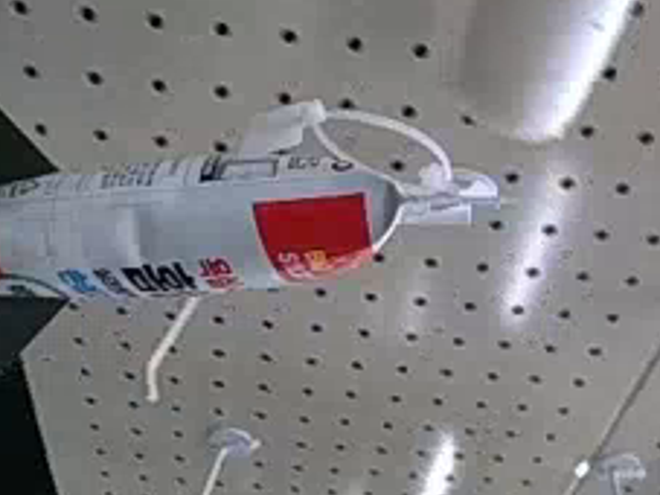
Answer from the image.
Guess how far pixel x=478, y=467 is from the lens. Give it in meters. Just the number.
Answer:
0.466
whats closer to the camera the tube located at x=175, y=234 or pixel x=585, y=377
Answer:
tube located at x=175, y=234
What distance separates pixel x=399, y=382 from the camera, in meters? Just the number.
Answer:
0.410
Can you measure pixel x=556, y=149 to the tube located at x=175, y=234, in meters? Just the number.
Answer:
0.242
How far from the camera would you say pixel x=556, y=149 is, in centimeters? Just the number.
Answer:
30.8
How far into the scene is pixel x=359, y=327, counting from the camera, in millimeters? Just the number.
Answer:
380
